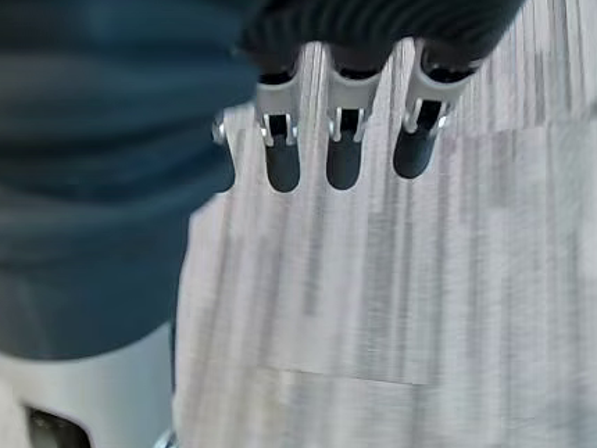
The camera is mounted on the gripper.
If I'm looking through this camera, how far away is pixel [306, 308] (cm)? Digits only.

66

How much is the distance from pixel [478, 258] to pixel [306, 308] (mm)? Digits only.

248

